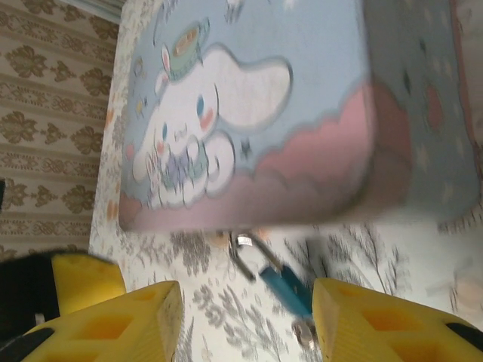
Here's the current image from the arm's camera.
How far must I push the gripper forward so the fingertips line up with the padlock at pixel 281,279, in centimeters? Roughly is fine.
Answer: Estimated 3 centimeters.
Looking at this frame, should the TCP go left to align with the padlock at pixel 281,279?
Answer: no
